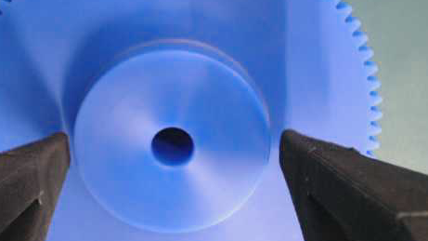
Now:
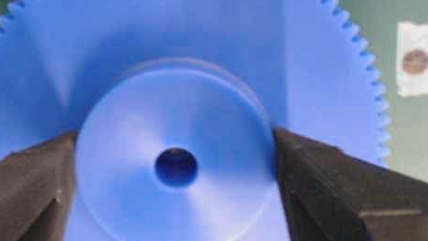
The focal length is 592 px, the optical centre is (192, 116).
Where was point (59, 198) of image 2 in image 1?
moved
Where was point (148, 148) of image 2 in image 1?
moved
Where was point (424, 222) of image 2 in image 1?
on the gripper
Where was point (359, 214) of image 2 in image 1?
on the gripper
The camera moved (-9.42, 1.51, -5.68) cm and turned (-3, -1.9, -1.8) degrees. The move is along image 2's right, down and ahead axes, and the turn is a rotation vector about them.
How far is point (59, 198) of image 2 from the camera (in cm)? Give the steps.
Match in image 1: it moved, so can't triangulate
Estimated depth ≈ 14.8 cm
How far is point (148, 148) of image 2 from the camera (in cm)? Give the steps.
Match in image 1: it moved, so can't triangulate
Estimated depth ≈ 15.4 cm
